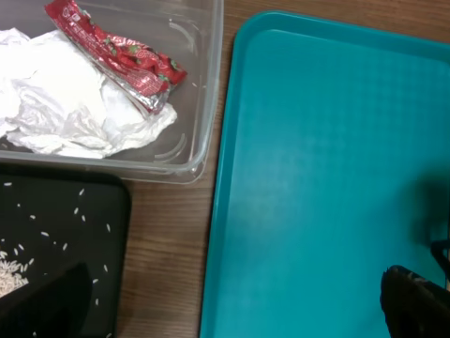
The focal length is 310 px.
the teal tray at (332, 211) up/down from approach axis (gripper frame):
Down 5 in.
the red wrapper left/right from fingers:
Left 3 in.
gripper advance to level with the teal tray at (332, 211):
8 in.
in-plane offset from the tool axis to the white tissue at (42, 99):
Left 7 in, up 0 in.
